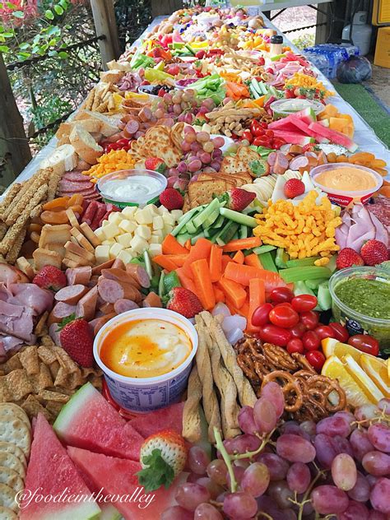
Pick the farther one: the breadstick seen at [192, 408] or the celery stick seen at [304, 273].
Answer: The celery stick is more distant.
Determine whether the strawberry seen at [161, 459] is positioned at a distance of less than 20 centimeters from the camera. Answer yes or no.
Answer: no
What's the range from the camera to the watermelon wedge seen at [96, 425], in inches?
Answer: About 22.9 inches.
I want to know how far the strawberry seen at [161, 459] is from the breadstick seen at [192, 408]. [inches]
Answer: Roughly 3.7 inches.
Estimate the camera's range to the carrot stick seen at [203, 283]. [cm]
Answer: The carrot stick seen at [203, 283] sits about 72.6 centimeters away.
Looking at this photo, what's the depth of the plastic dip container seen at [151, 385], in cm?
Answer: Roughly 58.1 centimeters from the viewpoint.
